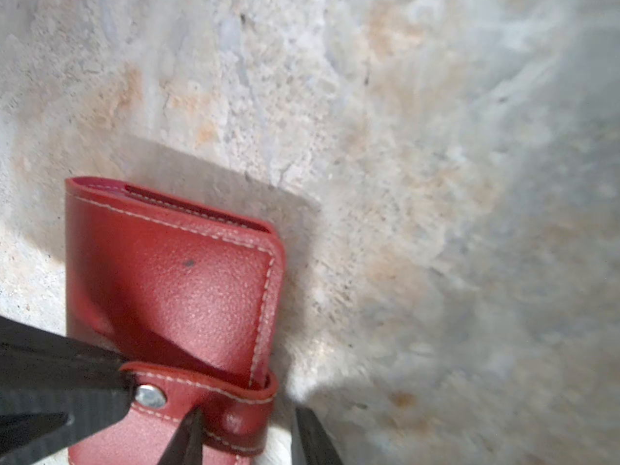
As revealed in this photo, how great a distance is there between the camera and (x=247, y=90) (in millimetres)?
88

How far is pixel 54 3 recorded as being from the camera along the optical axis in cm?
10.7

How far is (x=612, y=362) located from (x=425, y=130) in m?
0.053

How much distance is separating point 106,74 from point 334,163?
8.7 centimetres

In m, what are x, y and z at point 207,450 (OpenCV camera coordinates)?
(-0.030, 0.059, 0.090)

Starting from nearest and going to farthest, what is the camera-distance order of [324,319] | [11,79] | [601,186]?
[601,186] → [324,319] → [11,79]

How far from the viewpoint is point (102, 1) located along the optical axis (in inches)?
3.92

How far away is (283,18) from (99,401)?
101mm

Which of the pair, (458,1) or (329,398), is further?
(329,398)

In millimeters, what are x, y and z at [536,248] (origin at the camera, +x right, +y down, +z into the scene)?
(42, 3, 73)

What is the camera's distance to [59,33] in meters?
0.109

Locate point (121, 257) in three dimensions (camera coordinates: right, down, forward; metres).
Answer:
(-0.055, 0.007, 0.086)

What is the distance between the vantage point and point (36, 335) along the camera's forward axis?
69 millimetres

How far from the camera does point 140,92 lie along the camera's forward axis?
0.100 m

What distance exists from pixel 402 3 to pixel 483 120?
0.028 metres

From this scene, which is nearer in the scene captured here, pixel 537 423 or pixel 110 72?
pixel 537 423

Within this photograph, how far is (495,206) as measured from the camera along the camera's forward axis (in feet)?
0.244

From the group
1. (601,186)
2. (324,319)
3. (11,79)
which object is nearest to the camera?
(601,186)

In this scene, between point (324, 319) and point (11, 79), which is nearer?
point (324, 319)

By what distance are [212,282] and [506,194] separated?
0.067 meters

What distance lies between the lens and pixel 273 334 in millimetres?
96

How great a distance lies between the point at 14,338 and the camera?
0.212ft
